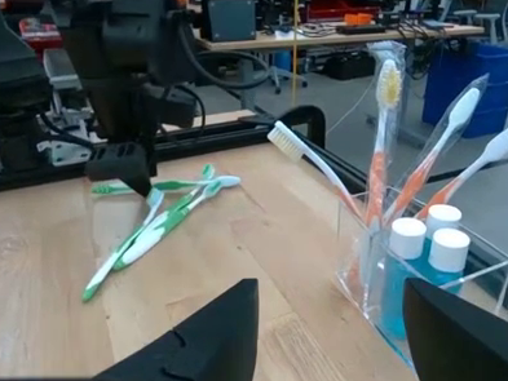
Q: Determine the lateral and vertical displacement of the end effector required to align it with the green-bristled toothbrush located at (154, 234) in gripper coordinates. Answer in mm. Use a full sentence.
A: To line the gripper up with the green-bristled toothbrush located at (154, 234) in its own frame, it should move 156 millimetres to the left and 112 millimetres down.
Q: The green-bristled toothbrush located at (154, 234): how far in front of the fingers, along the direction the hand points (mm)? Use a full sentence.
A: The forward distance from the fingertips along the tool axis to the green-bristled toothbrush located at (154, 234) is 313 millimetres.
